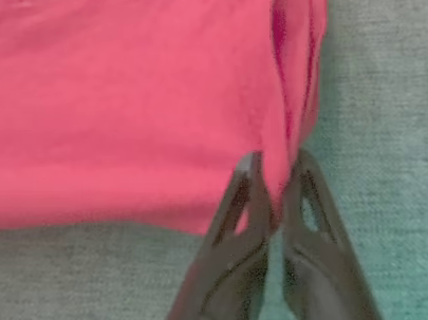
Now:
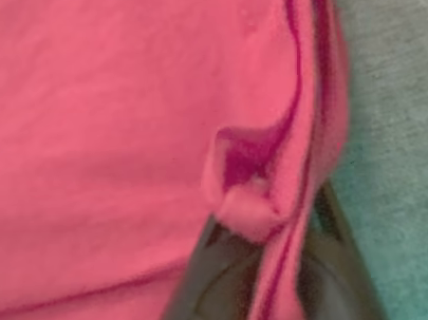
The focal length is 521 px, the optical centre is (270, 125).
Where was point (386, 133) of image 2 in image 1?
out of view
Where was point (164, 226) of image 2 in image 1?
out of view
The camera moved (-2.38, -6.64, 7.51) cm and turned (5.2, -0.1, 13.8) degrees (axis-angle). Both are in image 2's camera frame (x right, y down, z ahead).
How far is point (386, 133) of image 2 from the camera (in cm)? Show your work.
Match in image 1: out of view, so can't triangulate
Depth ~ 10.1 cm
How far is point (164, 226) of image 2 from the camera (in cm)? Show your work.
Match in image 1: out of view, so can't triangulate
Depth ~ 9.8 cm
